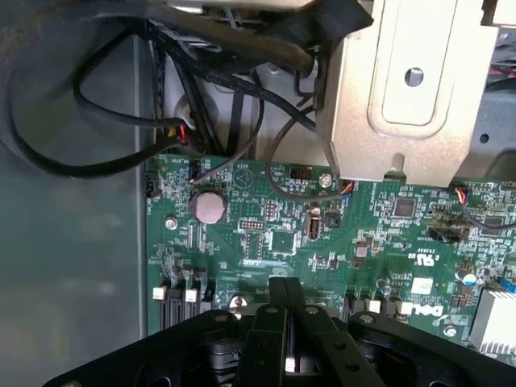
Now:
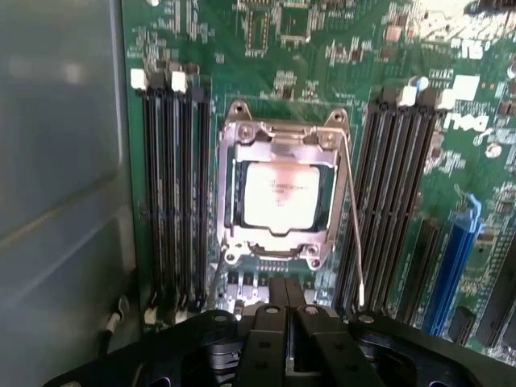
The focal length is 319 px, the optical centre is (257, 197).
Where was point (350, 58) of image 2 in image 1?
[328, 266]
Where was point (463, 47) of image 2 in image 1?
[418, 259]
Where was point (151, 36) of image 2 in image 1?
[168, 250]
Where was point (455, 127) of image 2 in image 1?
[416, 313]
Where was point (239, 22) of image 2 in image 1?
[238, 242]
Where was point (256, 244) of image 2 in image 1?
out of view
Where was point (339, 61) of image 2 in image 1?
[320, 268]
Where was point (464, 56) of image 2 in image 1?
[419, 264]
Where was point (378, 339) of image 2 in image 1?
on the gripper
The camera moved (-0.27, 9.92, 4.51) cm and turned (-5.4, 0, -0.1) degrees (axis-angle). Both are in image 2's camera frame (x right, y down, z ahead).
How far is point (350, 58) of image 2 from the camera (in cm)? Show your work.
Same point in image 1: (328, 266)
Lens distortion: small
With the camera's turn undone = (328, 266) rotated by (5.4, 0, 0.1) degrees = (327, 235)
Disparity in y = 235 - 58 = 177 px
Pixels from centre = 235 - 197 = 38 px
Depth = (focal length * move down - pixels from centre * move ahead) / disparity = (319 * 9.92 - 38 * 4.51) / 177 = (3164.48 - 171.38) / 177 = 2993.1 / 177 = 16.9 cm
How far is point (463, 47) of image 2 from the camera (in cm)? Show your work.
Same point in image 1: (418, 259)
Lens distortion: small
With the camera's turn undone = (418, 259) rotated by (5.4, 0, 0.1) degrees = (416, 229)
Disparity in y = 229 - 47 = 182 px
Pixels from centre = 229 - 197 = 32 px
Depth = (focal length * move down - pixels from centre * move ahead) / disparity = (319 * 9.92 - 32 * 4.51) / 182 = (3164.48 - 144.32) / 182 = 3020.16 / 182 = 16.6 cm
